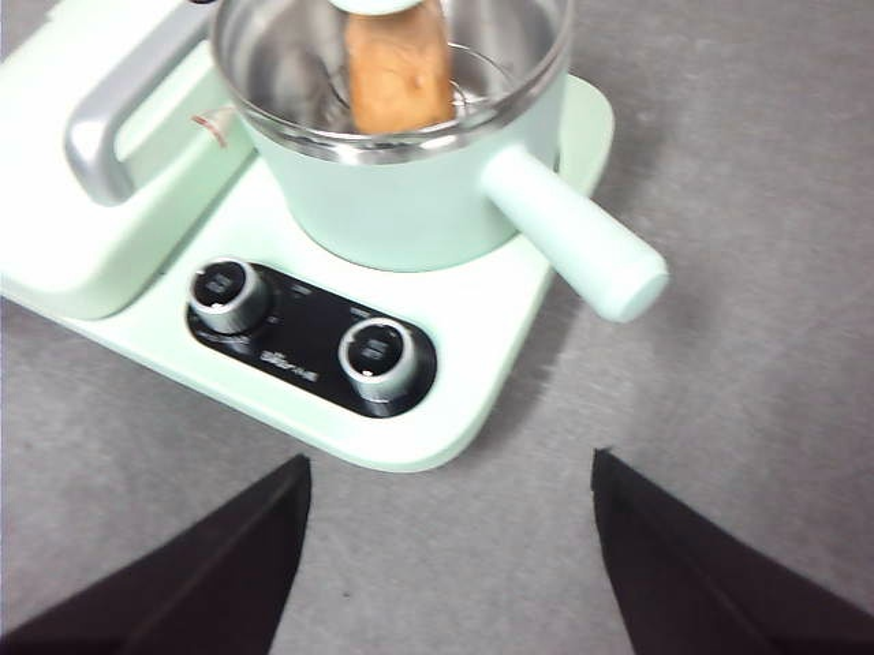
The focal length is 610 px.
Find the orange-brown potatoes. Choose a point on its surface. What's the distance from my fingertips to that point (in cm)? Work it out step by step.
Where the fingertips would meet: pixel (452, 473), depth ≈ 12.3 cm
Orange-brown potatoes: pixel (398, 70), depth ≈ 26.4 cm
Forward = object depth − fingertip depth = 26.4 − 12.3 = 14.1 cm
Right of the fingertips ≈ -2.2 cm
Down from the fingertips ≈ -13.9 cm
Straight-line distance = √(forward² + right² + down²) = √(14.1² + (-2.2)² + (-13.9)²) = 19.9 cm
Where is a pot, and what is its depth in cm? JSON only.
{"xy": [410, 179], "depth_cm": 25.1}
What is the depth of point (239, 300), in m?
0.290
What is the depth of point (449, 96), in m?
0.278
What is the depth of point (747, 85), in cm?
43.4
